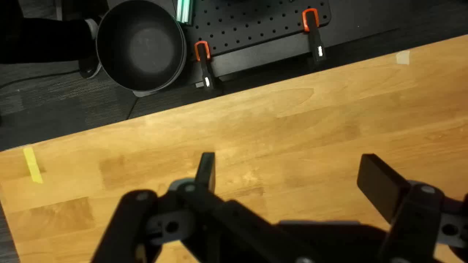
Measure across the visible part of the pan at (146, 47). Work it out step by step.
Actual size ≈ 17.7 cm
Edges: (110, 77), (172, 15)
Size in pixels = √((172 − 110)² + (77 − 15)²) = 88 px
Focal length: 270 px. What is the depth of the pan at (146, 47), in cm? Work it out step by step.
Depth = focal length × actual size ÷ size in pixels = 270 × 17.7 ÷ 88 = 54.3 cm
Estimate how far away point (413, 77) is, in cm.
50.6
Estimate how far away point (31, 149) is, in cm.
64.1
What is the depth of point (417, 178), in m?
0.53
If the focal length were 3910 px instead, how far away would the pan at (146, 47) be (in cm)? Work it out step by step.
Depth = focal length × actual size ÷ size in pixels = 3910 × 17.7 ÷ 88 = 786.4 cm
